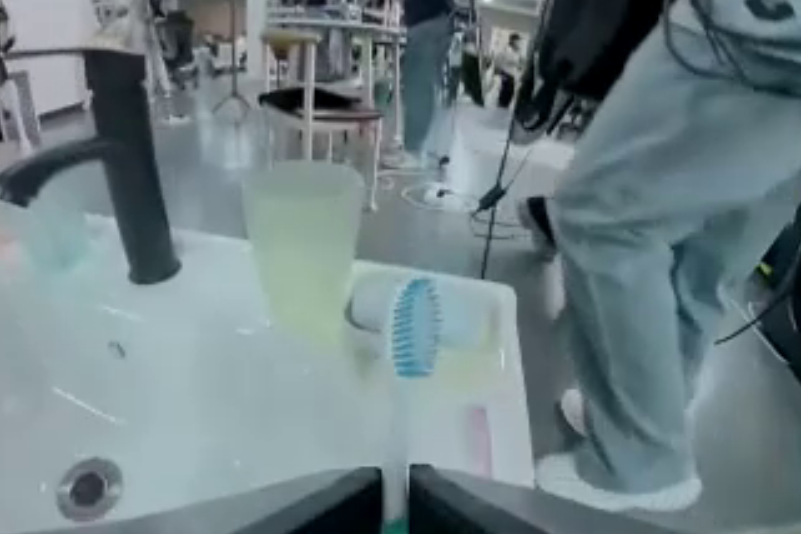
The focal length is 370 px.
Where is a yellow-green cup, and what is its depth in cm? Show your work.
Position in the image: (305, 240)
Endpoints: (250, 243), (354, 256)
Span in pixels = √((354 - 250)² + (256 - 243)²) = 105 px
Physical span ≈ 6.7 cm
Depth = focal length × physical span / span in pixels = 370 × 6.7 / 105 = 23.6 cm
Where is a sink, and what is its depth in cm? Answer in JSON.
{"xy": [195, 390], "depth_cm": 24.8}
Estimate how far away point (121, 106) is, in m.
0.209
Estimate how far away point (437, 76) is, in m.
1.812
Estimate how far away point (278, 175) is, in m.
0.250
